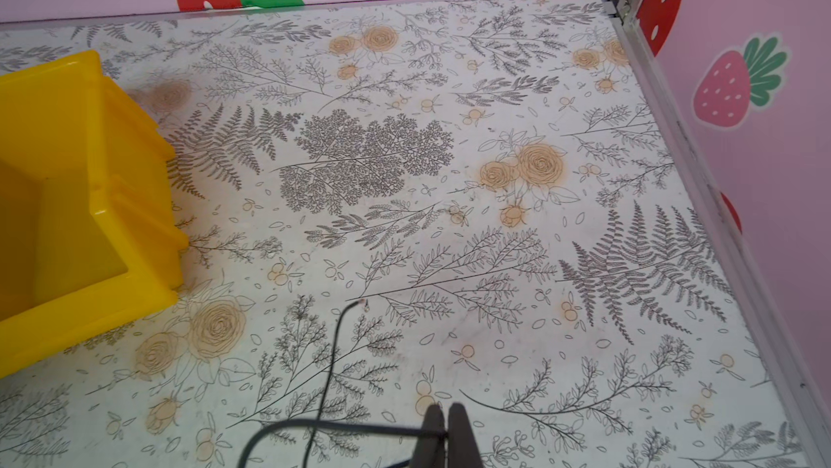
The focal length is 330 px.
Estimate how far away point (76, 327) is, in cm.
20.4
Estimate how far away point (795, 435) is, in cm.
20.9
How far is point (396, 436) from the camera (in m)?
0.209
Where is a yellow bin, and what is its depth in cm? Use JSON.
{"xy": [82, 241], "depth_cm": 26.1}
